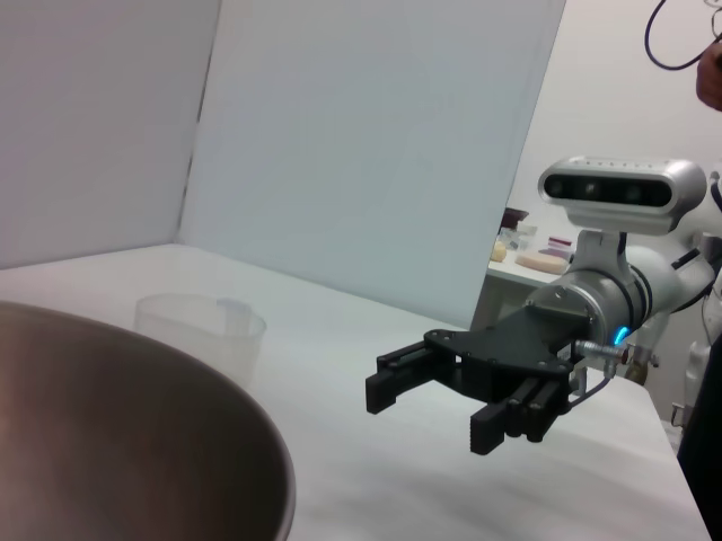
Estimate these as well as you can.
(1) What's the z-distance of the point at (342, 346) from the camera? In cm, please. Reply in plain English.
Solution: Seen from the camera, the point at (342, 346) lies at a depth of 62.2 cm.
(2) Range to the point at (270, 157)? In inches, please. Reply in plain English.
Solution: From the viewpoint of this photo, the point at (270, 157) is 32.6 in away.
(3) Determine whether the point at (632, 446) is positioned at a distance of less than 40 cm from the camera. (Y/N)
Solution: N
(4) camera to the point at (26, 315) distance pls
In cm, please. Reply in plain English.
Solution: Along the camera's viewing axis, the point at (26, 315) is 29.7 cm out.
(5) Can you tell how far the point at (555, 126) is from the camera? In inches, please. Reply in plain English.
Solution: From where the picture was taken, the point at (555, 126) is about 86.9 in away.
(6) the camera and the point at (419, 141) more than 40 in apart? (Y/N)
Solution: N
